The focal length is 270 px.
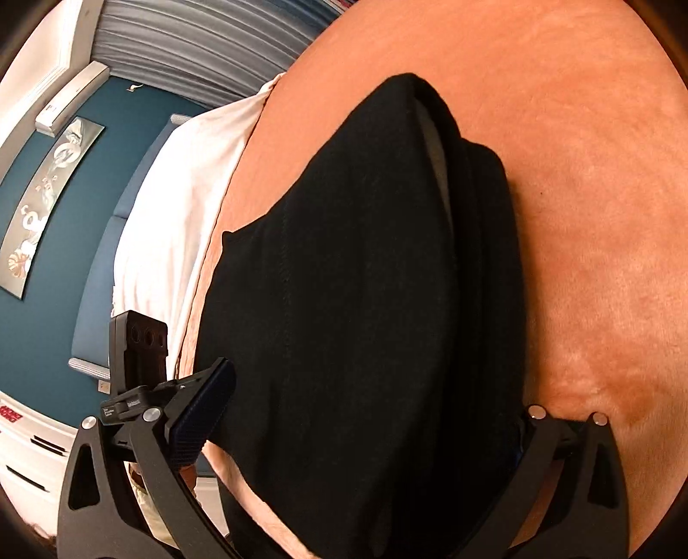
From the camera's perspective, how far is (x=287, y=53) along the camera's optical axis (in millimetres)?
1390

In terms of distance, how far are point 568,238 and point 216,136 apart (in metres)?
1.132

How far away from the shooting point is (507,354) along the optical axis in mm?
84

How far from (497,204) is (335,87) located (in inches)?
16.41

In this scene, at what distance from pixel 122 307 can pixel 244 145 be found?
31.37 inches

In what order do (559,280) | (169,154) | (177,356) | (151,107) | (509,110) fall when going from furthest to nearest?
(151,107) → (169,154) → (177,356) → (509,110) → (559,280)

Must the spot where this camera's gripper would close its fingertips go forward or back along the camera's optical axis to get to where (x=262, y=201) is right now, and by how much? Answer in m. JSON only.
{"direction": "forward", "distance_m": 0.321}

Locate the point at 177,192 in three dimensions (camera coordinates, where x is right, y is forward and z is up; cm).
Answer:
(-57.5, 77.0, 30.2)

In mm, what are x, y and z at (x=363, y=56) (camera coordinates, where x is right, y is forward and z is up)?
(39, 335, 380)

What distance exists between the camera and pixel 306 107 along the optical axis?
466mm

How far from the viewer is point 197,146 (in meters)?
0.828

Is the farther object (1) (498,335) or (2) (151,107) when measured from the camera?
(2) (151,107)

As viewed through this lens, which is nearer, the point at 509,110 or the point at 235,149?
the point at 509,110

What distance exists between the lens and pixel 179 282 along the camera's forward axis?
27.91 inches

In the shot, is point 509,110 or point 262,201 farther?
point 262,201

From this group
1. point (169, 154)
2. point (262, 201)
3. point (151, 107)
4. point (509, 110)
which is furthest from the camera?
point (151, 107)

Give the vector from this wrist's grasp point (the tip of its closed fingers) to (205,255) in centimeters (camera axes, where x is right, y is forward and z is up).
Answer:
(-43.0, 63.1, 11.2)

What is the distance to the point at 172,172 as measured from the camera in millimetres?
794

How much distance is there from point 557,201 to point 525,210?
1.8cm

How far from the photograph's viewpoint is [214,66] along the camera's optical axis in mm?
1424

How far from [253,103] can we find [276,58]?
88.9 cm

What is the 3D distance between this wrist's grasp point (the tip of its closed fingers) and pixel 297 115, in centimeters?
54.7

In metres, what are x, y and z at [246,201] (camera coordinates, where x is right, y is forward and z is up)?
(-0.220, 0.573, 0.181)

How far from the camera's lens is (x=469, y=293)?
0.091 metres

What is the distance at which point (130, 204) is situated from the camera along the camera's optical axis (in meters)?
1.295

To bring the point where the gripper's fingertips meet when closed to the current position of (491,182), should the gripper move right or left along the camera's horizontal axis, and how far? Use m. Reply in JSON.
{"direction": "right", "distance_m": 0.070}

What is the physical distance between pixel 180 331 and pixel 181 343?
0.118 feet
